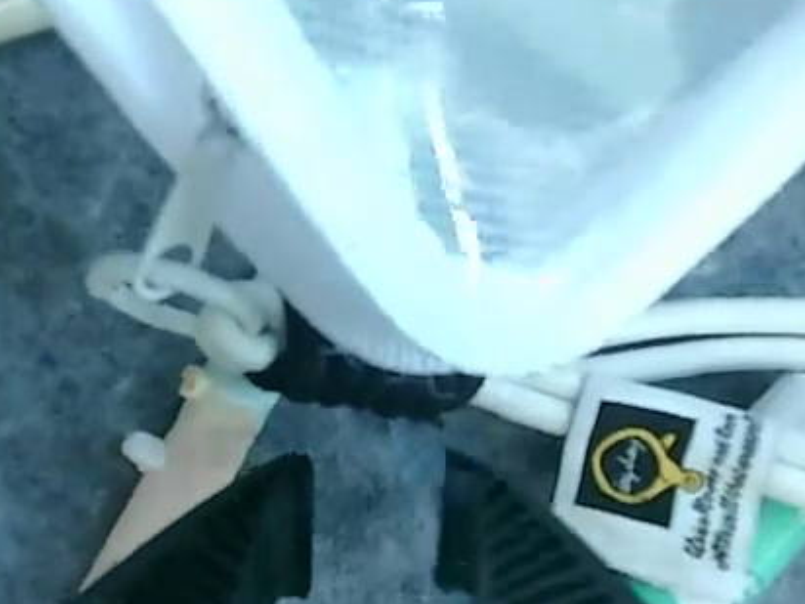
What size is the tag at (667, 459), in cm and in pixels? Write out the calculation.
Real size ≈ 2.7 cm
Edges: (642, 579), (681, 395)
Size in pixels = √((681 − 642)² + (579 − 395)²) = 188 px
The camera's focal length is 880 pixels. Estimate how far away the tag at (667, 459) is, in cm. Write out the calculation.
Depth = focal length × real size / size in pixels = 880 × 2.7 / 188 = 12.6 cm
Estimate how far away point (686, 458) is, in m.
0.13
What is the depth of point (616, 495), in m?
0.13
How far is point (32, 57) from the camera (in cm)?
13.6
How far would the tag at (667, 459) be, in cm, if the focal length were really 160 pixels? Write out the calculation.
Depth = focal length × real size / size in pixels = 160 × 2.7 / 188 = 2.3 cm
